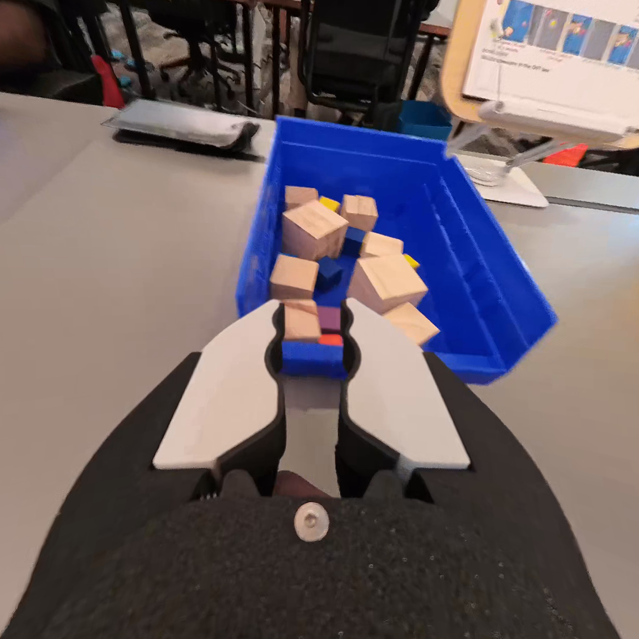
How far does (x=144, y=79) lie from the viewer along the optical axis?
79.5cm

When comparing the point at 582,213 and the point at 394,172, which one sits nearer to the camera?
the point at 394,172

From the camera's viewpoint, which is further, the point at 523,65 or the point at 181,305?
the point at 523,65

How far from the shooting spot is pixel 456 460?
0.063m

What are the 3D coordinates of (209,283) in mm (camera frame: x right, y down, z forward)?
(-118, -39, 302)

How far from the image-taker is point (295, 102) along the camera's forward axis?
6.224 ft

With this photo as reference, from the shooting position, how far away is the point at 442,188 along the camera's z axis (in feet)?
1.127

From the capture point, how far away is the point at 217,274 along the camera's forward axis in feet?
1.020

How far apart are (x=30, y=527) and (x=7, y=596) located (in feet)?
0.100

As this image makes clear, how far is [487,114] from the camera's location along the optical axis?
383 millimetres

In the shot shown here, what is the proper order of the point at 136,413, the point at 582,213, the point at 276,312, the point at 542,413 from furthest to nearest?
the point at 582,213
the point at 542,413
the point at 276,312
the point at 136,413

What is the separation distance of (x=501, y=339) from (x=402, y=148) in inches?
10.44

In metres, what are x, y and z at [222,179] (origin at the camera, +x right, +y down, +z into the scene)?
(-0.146, -0.208, 0.425)

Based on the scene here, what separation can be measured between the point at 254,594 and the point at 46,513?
0.724 ft

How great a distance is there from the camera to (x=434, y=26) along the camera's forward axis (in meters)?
1.667

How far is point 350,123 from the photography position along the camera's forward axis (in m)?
1.689

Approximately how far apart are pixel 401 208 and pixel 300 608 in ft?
1.469

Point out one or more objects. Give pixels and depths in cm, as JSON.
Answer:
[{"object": "printed sheet", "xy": [564, 57], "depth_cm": 37.3}, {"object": "grey table", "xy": [105, 259], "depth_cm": 30.0}, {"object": "blue bin", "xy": [491, 278], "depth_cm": 25.2}]
